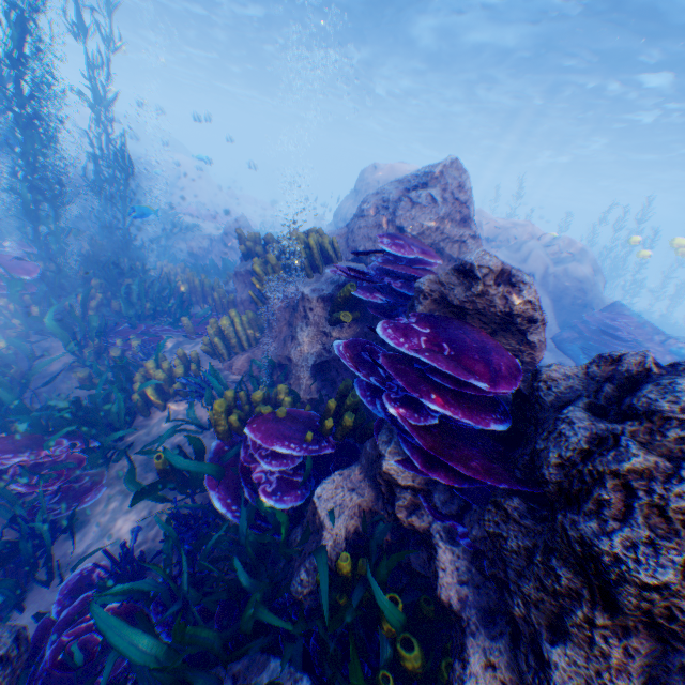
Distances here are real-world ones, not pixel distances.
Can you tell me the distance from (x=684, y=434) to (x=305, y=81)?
39.8 m

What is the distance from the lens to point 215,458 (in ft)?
13.0

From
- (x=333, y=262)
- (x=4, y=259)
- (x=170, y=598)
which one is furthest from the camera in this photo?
(x=4, y=259)

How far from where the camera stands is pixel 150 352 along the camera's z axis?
6.28 meters

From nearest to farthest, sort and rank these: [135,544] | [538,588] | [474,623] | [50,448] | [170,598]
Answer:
[538,588], [474,623], [170,598], [135,544], [50,448]

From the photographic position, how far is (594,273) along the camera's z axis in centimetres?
1277

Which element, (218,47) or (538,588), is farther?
(218,47)

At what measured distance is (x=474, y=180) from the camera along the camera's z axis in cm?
7306

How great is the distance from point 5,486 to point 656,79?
29143 millimetres

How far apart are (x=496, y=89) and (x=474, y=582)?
1206 inches

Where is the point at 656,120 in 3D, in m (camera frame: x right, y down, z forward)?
(21.07, -14.89, 22.97)

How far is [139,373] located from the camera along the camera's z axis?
528 centimetres

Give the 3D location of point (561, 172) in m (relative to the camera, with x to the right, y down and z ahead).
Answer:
(29.40, -22.78, 46.00)

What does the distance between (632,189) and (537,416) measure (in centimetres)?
6213

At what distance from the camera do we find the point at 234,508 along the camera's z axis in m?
3.47

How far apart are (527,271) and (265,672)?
1199 cm

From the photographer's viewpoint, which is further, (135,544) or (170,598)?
(135,544)

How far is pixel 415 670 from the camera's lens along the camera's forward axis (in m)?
2.32

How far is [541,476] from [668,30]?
2219cm

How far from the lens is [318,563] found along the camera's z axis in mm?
2479

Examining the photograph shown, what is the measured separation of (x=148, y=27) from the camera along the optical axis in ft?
90.1

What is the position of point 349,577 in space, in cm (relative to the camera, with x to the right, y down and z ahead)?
(6, 189, 276)
